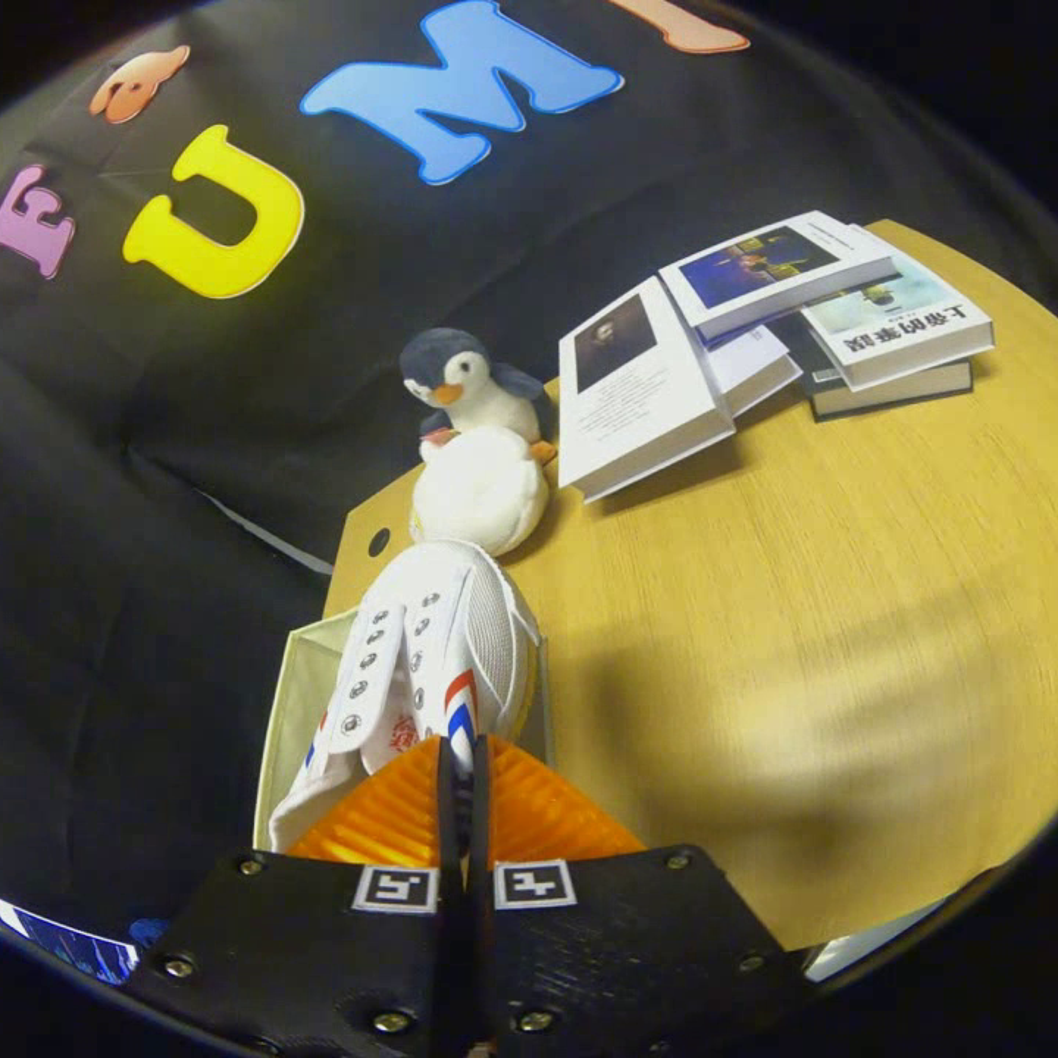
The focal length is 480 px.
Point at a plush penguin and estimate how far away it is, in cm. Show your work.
Position in the image: (479, 391)
Endpoints: (413, 394), (545, 395)
Size in pixels = √((545 - 413)² + (395 - 394)²) = 132 px
Actual size ≈ 15.0 cm
Distance = focal length × actual size / size in pixels = 480 × 15.0 / 132 = 54.5 cm
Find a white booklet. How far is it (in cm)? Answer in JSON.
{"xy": [642, 398], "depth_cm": 38.1}
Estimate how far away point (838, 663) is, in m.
0.244
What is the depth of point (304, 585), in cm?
113.5
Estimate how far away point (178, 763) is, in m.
0.762
